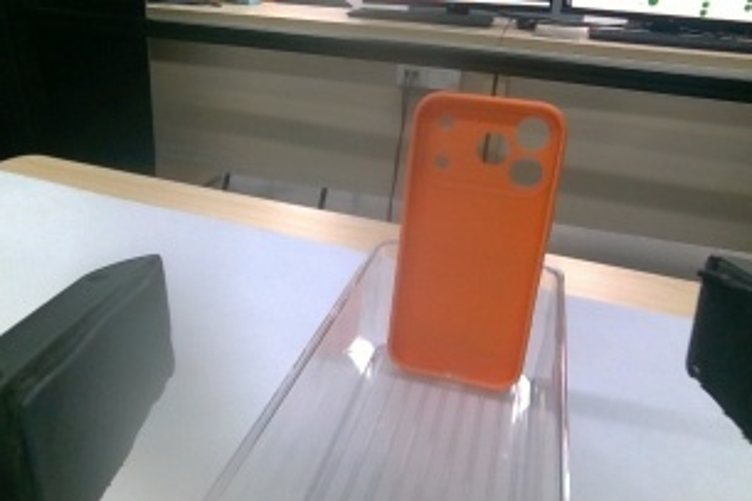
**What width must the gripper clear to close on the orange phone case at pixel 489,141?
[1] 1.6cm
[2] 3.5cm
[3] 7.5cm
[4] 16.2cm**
3

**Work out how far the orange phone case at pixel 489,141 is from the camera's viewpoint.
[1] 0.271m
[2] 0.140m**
1

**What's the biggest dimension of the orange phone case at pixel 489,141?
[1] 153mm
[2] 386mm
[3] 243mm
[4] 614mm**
1

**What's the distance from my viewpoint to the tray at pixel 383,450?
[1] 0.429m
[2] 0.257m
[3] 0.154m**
2

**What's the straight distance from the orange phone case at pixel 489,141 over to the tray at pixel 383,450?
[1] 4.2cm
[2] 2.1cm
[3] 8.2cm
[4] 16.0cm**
4

